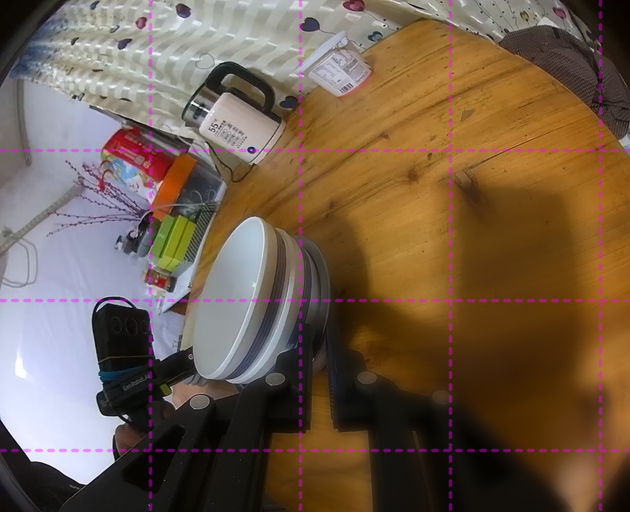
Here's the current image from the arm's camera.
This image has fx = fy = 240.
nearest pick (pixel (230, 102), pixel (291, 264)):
pixel (291, 264)
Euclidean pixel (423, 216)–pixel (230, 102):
50.7 cm
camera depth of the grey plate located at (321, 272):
14.4 cm
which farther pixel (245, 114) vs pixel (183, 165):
pixel (183, 165)
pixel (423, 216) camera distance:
14.8 cm
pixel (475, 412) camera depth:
8.0 cm
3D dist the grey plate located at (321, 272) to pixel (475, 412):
11.7 cm
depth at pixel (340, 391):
7.0 cm
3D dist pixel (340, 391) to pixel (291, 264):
7.4 cm
